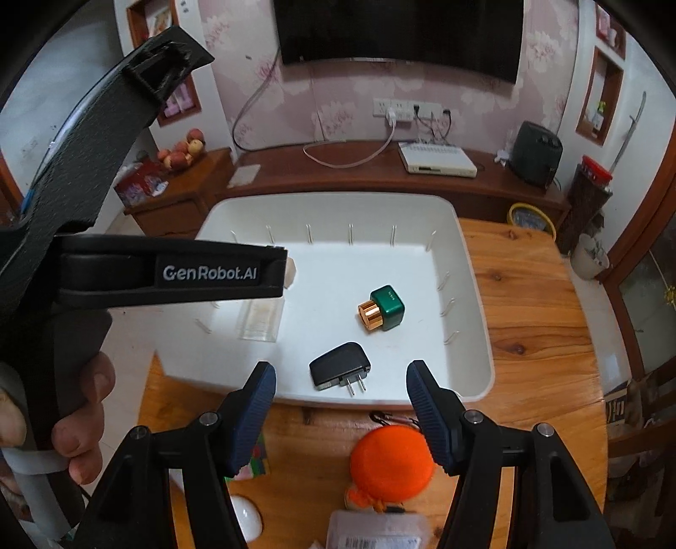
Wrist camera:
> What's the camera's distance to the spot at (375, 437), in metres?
0.20
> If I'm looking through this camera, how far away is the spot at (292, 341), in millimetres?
294
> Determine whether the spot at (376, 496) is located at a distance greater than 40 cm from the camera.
no
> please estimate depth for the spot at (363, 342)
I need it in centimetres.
29
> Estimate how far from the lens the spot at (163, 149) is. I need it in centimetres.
90
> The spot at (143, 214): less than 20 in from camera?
no
